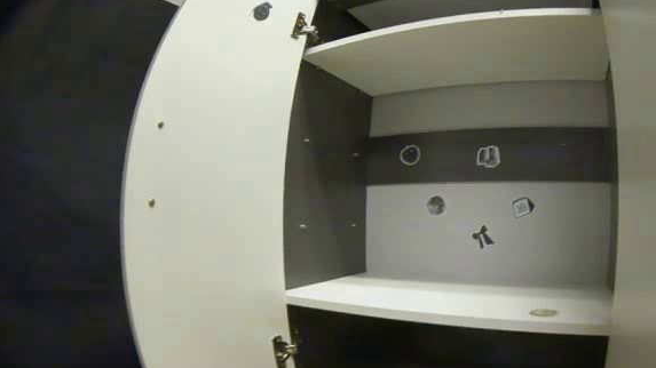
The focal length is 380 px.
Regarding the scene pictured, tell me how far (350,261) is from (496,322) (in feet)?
1.25

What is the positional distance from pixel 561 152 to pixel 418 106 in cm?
30.4

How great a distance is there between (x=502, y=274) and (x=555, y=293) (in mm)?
131

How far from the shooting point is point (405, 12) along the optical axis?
2.244ft

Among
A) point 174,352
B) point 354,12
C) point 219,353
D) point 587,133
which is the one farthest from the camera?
point 354,12

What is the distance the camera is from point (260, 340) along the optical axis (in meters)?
0.51

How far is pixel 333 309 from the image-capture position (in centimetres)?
49.6

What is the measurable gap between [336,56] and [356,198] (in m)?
0.32

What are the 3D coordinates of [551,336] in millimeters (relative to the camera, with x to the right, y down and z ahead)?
(408, 327, 535)

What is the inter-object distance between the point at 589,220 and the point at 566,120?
0.691 feet

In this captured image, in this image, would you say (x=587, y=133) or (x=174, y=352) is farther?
(x=587, y=133)

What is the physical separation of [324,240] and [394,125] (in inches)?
11.86

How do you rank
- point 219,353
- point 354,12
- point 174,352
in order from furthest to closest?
point 354,12
point 219,353
point 174,352

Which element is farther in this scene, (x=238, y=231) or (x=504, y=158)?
(x=504, y=158)

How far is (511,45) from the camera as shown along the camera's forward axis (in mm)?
477

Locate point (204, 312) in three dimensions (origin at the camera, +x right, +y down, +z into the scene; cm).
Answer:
(-17.6, 17.3, 44.0)

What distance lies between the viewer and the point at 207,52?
44.8cm

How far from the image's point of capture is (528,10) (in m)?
0.39

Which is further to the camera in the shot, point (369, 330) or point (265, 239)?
point (369, 330)

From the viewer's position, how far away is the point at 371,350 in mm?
743

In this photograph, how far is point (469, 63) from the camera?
0.57m

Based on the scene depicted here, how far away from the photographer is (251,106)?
1.707ft

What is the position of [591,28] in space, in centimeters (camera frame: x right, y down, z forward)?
(31.7, -27.1, 36.7)
